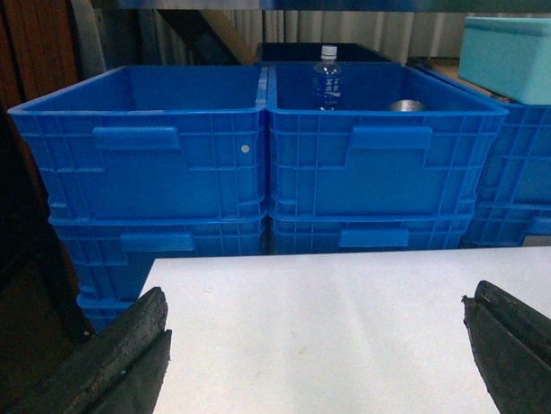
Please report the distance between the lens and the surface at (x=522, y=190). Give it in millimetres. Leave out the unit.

554

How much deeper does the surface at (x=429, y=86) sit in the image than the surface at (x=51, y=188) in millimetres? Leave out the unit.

187

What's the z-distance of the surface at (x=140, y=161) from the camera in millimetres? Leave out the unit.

475

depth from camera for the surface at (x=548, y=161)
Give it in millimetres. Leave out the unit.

531

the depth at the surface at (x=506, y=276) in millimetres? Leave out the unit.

489

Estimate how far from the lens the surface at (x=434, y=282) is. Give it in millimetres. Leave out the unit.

482

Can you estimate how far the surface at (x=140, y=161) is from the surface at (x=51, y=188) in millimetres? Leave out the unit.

134

